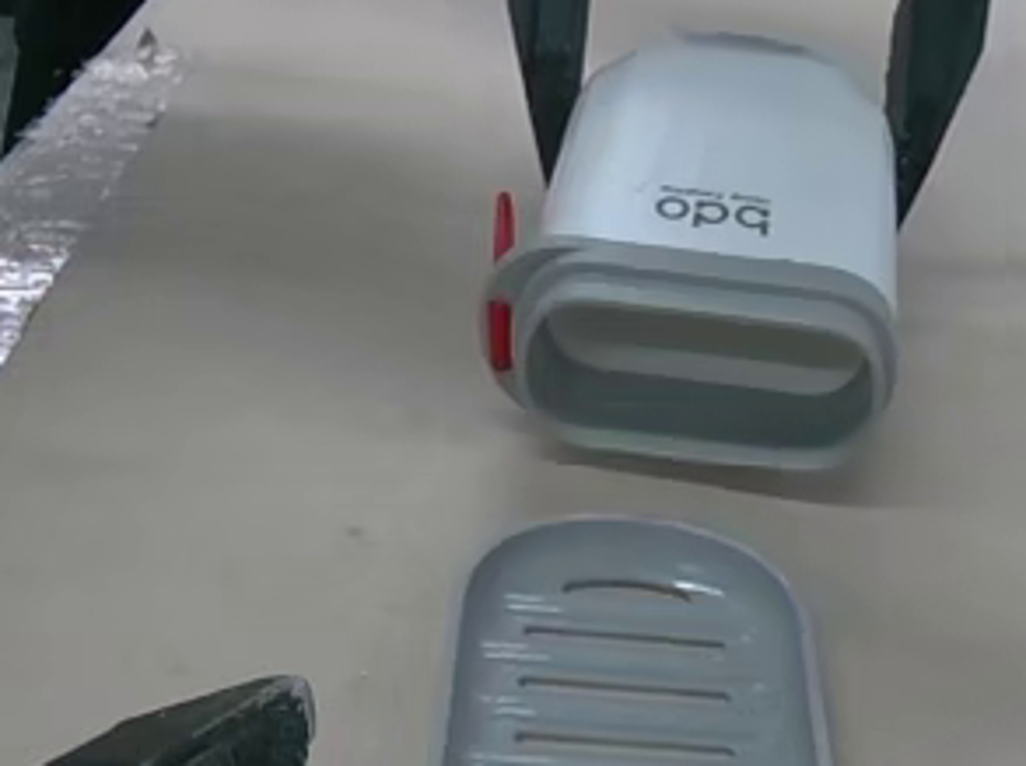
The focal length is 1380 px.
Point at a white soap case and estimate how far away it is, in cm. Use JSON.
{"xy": [712, 295], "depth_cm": 22.6}
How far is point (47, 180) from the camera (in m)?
0.305
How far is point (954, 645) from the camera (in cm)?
22.8
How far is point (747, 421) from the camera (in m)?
0.250
